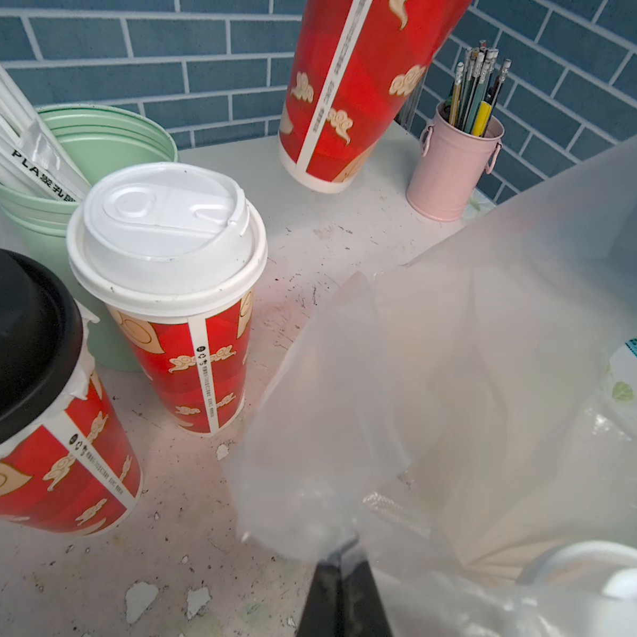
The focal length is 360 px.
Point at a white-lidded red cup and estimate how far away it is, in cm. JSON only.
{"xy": [167, 246], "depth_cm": 15.0}
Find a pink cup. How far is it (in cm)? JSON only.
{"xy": [457, 155], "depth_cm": 46.0}
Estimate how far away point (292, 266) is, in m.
0.411
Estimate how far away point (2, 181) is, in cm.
18.9
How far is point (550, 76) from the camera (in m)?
0.517
